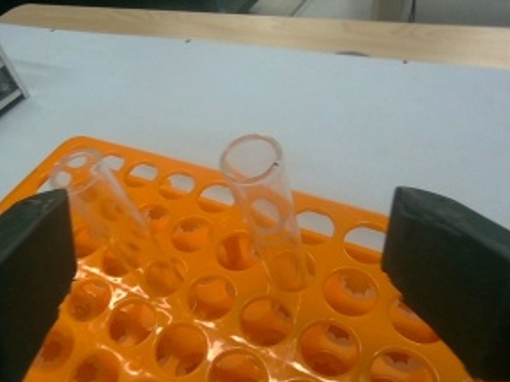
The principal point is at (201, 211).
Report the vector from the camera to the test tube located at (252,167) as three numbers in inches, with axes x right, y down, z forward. (0.5, -0.4, 3.8)
